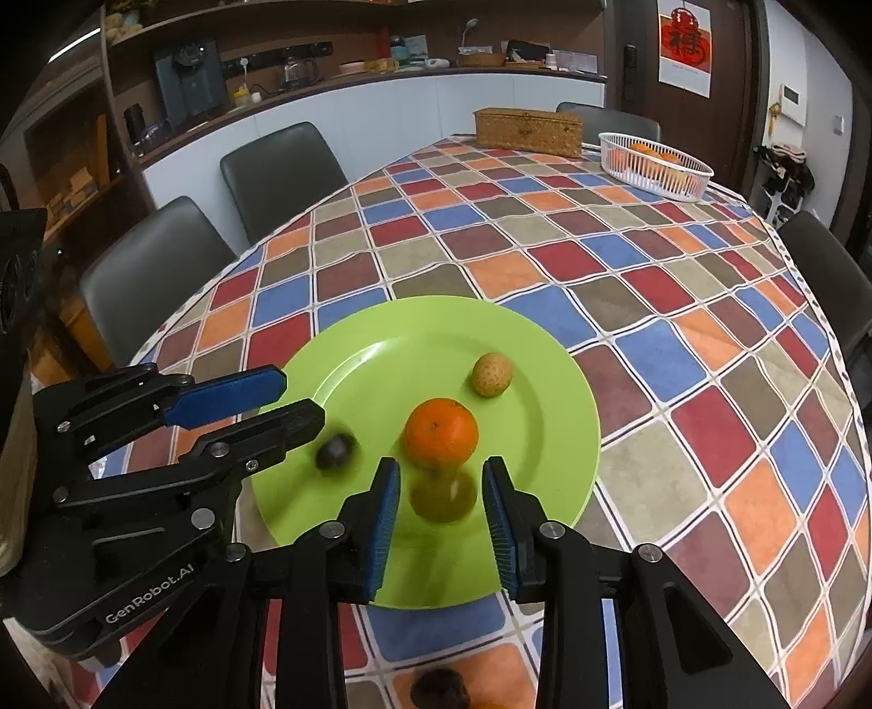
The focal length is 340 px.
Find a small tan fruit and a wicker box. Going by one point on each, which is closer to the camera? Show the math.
Small tan fruit: pixel (491, 372), depth ≈ 20.7 cm
Wicker box: pixel (516, 128), depth ≈ 60.7 cm
Depths: 20.7 < 60.7
Closer to the camera: small tan fruit
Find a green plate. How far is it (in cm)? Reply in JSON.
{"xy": [395, 355], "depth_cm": 24.8}
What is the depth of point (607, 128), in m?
0.75
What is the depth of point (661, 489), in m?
0.17
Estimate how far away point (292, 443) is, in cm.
12.0
